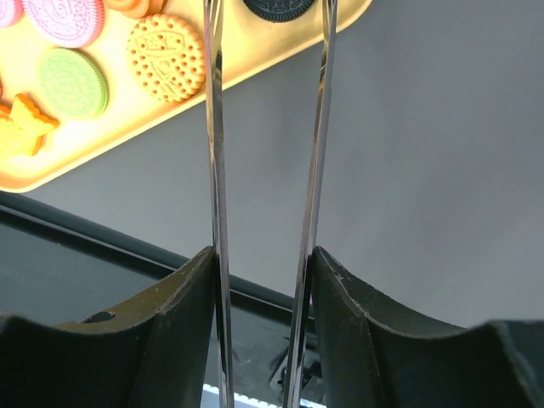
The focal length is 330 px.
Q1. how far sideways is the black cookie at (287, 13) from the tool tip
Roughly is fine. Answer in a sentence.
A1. Laterally, the black cookie at (287, 13) lies away from the gripper tips by 12mm right.

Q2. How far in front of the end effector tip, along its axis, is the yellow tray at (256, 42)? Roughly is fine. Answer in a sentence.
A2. Counting only the direction the gripper points, the yellow tray is ahead of the jaw tips by 118mm.

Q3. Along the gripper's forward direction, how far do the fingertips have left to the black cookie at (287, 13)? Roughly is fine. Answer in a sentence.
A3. The forward distance from the fingertips along the gripper's pointing direction to the black cookie at (287, 13) is 110mm.

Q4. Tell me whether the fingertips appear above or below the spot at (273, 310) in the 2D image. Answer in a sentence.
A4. The fingertips appear above the spot at (273, 310) in the 2D image.

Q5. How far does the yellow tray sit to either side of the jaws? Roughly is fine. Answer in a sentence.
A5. Taken left-right from the claw, the yellow tray is located 5mm left.

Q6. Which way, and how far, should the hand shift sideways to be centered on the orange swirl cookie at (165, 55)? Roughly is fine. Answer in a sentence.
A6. The lateral shift required before the jaws line up with the orange swirl cookie at (165, 55) is 57mm left.

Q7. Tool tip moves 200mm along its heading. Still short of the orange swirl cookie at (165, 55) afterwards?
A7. no

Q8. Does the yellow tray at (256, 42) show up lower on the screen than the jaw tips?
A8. No.

